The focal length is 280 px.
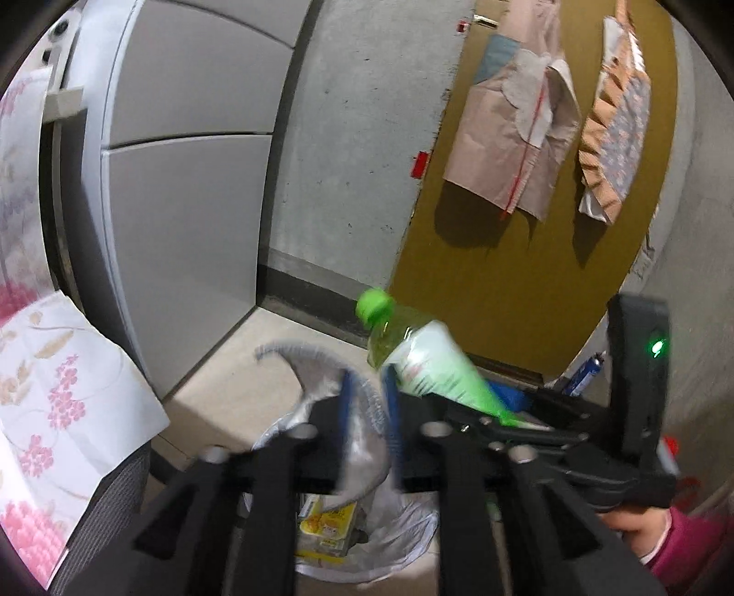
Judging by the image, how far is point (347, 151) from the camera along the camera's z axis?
2.364ft

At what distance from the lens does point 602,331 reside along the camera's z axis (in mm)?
750

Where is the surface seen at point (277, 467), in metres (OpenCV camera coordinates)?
(-0.023, 0.040, 0.061)

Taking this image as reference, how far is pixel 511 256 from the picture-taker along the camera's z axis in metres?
0.70

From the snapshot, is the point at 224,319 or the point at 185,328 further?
the point at 224,319

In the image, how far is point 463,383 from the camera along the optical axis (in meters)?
0.17

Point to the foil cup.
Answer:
(321, 385)

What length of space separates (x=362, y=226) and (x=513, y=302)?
51.4cm

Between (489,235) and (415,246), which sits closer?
(489,235)

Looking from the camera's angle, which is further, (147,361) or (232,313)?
(232,313)

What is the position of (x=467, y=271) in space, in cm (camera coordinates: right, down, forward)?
(28.3, -10.7, 75.5)

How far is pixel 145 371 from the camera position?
1.599ft

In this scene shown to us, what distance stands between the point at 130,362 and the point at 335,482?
211 millimetres

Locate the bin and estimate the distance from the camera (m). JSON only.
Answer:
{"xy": [404, 518], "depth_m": 0.348}

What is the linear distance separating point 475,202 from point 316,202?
0.47m

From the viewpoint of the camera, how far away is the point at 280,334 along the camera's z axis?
914mm

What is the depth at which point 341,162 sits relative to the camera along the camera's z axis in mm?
742

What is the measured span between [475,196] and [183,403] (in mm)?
923

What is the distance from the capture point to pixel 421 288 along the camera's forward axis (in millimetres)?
818
